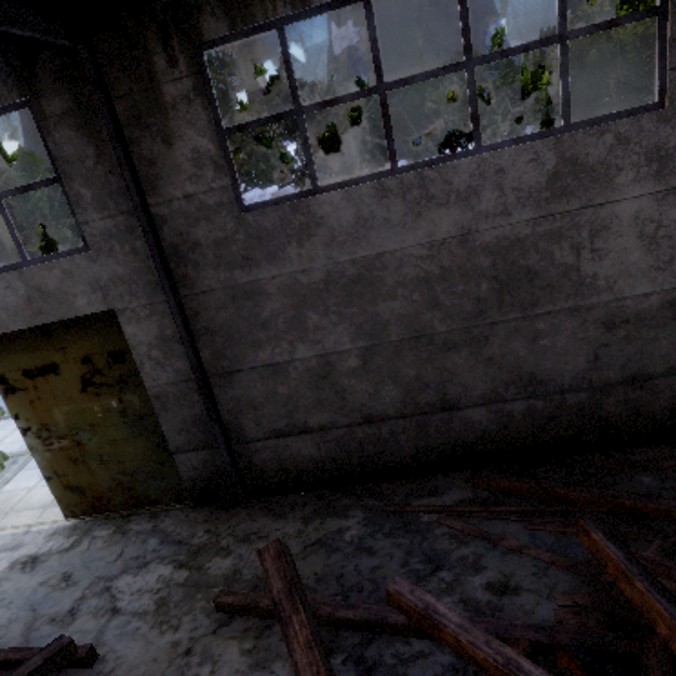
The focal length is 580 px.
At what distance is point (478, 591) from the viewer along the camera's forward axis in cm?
705

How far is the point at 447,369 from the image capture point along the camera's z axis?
30.0 ft

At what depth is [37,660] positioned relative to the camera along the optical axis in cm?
615

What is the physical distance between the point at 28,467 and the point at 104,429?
5.62 m

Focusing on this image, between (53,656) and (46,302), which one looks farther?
(46,302)

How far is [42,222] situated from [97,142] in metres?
23.0

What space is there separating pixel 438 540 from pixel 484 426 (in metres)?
2.16

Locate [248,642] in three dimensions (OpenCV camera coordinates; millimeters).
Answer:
(-1167, 3953, 6981)

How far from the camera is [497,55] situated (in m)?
7.88

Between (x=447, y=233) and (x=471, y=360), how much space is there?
76.7 inches

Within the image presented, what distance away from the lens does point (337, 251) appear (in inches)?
343

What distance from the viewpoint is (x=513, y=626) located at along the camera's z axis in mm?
6165

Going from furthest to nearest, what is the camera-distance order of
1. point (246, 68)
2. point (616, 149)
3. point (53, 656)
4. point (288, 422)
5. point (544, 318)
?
1. point (246, 68)
2. point (288, 422)
3. point (544, 318)
4. point (616, 149)
5. point (53, 656)

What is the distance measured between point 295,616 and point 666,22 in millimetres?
7873

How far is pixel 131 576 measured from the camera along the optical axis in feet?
28.9

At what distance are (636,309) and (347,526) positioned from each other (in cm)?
529

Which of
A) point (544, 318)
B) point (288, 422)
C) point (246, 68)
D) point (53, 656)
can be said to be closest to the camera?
point (53, 656)

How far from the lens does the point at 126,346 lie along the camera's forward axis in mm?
9712

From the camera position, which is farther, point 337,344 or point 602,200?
point 337,344

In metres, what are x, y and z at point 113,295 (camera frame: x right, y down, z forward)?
(-3.53, -0.62, 9.21)

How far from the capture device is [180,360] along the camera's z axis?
31.1 ft

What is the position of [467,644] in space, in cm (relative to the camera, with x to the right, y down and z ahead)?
(114, 269, 479)

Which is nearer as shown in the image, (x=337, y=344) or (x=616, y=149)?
(x=616, y=149)
